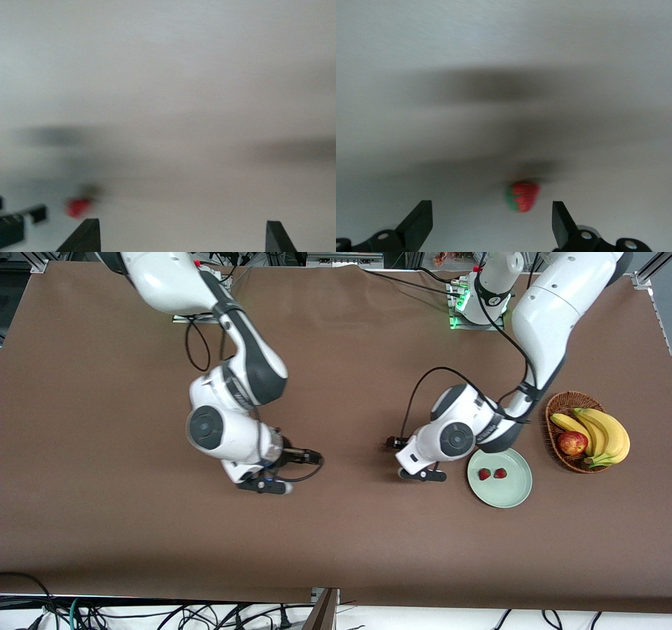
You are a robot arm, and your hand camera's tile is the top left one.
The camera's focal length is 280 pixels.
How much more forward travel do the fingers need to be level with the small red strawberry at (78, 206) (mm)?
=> 260 mm forward.
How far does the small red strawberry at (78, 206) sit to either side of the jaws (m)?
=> 0.18 m to the left, roughly.
